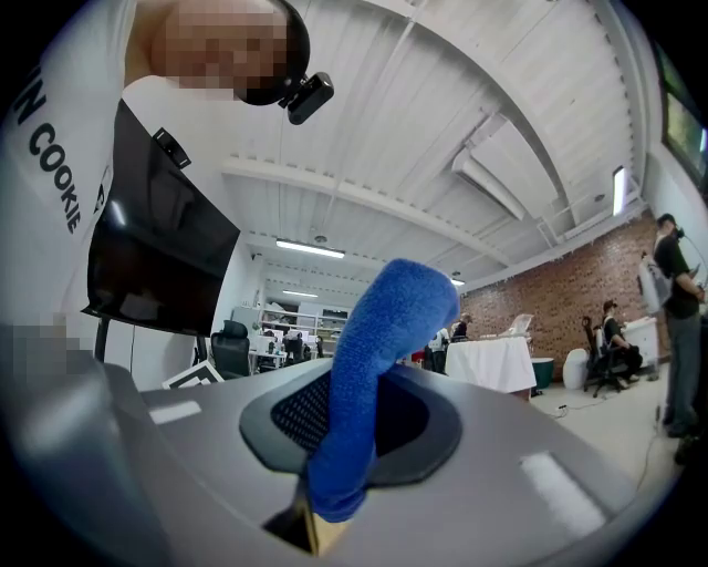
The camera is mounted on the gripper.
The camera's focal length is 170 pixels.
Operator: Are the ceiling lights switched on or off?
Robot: The ceiling lights are switched on.
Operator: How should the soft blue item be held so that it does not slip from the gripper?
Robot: Pinch a thick fold firmly.
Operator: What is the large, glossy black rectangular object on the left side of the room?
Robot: It is a large display screen.
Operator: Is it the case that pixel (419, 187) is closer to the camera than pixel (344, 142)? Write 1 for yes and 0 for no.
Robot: 0
